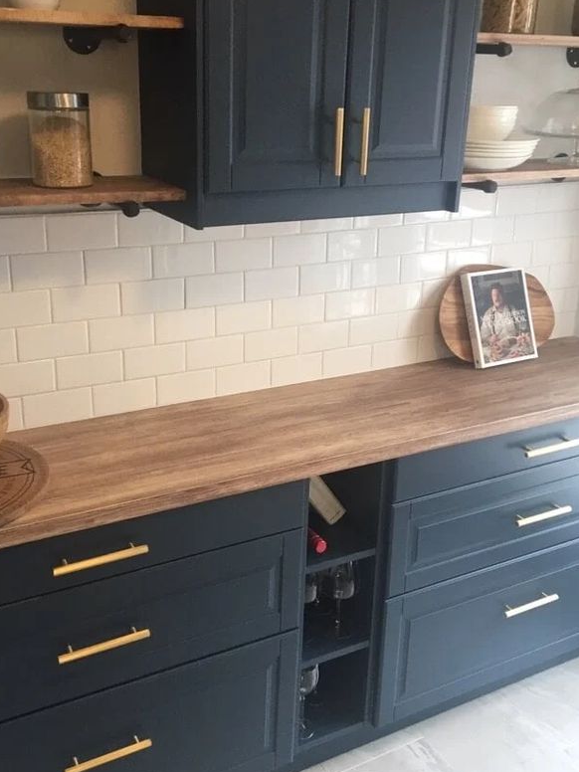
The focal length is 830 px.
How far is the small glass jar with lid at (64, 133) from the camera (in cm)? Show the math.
Opposite edges: (57, 92), (63, 188)
Physical span ≈ 19.1 cm
Span in the image = sqrt((63 - 57)^2 + (188 - 92)^2) = 96 px
Depth = focal length * physical span / span in the image = 830 * 19.1 / 96 = 165.1 cm
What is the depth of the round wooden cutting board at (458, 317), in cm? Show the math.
Opposite edges: (437, 314), (555, 314)
Physical span ≈ 34.5 cm
Span in the image = 555 - 437 = 118 px
Depth = focal length * physical span / span in the image = 830 * 34.5 / 118 = 242.7 cm
